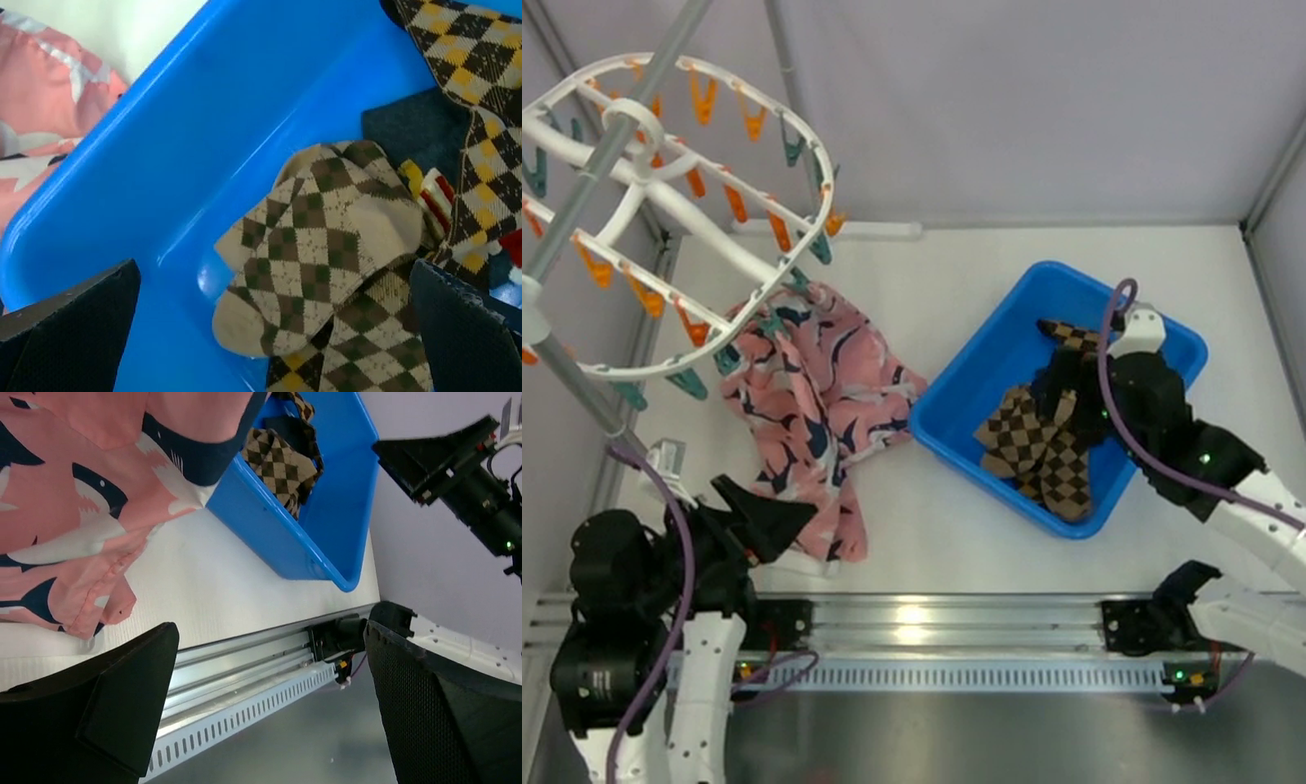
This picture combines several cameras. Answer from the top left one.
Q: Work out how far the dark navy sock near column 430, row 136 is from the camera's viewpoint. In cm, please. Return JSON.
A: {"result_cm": 31.8}
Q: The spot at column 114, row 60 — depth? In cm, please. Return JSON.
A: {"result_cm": 46.5}
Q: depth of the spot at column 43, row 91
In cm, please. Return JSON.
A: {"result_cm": 42.5}
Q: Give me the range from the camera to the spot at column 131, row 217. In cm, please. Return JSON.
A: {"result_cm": 33.5}
